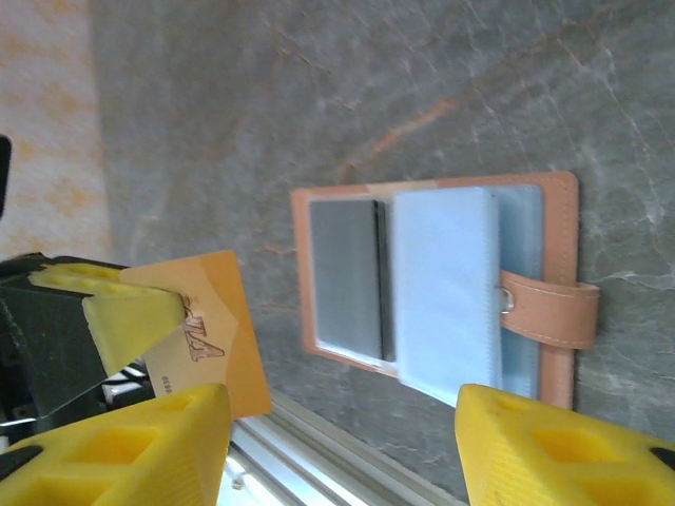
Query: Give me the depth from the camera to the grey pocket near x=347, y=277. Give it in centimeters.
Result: 23 centimeters.
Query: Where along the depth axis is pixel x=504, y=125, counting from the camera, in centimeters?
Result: 17 centimeters.
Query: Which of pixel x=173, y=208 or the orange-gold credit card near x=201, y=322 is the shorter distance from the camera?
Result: The orange-gold credit card near x=201, y=322.
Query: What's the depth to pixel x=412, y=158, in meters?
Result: 0.20 meters.
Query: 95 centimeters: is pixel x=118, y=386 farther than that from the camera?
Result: No.
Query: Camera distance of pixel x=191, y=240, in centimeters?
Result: 40 centimeters.
